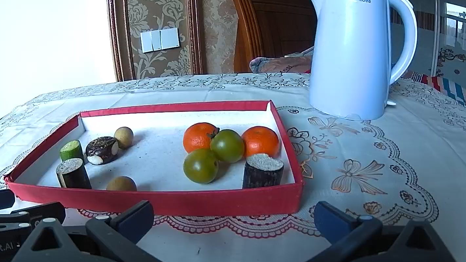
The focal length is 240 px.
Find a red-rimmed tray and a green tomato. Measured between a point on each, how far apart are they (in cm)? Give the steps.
Red-rimmed tray: pixel (158, 126), depth ≈ 35.3 cm
Green tomato: pixel (201, 164), depth ≈ 22.2 cm
Difference in the image plane ≈ 9.5 cm
Depth difference = 35.3 - 22.2 = 13.1 cm
Total distance = √(difference in the image plane² + depth difference²) = √(9.5² + 13.1²) = 16.2 cm
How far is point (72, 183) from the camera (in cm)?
19.8
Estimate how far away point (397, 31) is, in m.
2.61
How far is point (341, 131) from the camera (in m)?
0.32
